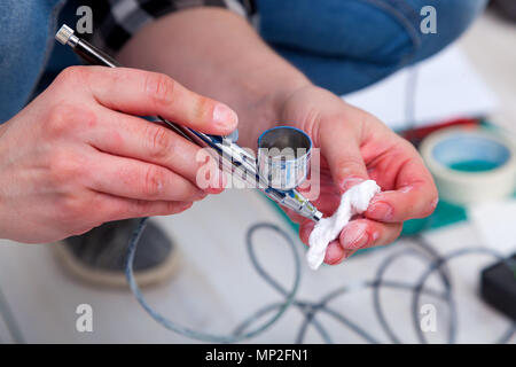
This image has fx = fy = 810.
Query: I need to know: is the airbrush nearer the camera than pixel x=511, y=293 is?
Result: yes
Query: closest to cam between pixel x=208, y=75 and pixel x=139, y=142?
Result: pixel x=139, y=142
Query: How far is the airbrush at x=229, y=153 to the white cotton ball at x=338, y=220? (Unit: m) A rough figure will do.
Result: 0.06 meters
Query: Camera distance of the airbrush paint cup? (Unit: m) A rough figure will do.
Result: 0.37 meters
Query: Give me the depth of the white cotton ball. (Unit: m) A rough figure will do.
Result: 0.40 meters
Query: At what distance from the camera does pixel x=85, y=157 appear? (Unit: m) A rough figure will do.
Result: 0.37 meters
